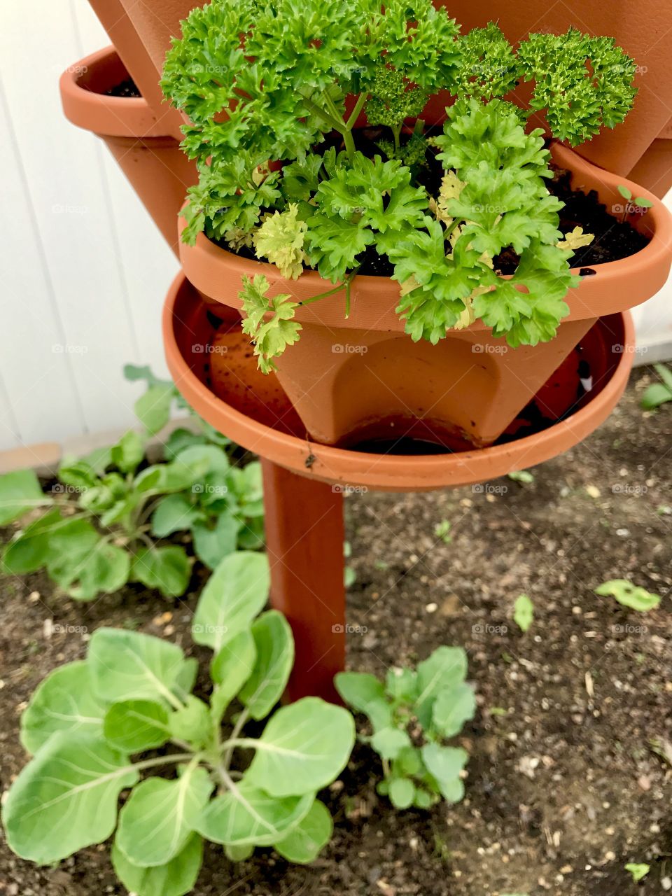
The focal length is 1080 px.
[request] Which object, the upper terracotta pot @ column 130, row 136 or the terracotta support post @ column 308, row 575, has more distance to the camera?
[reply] The terracotta support post
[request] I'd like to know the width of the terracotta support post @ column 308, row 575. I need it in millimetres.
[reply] 59 mm
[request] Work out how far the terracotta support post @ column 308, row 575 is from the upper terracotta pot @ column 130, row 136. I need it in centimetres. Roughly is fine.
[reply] 37 cm
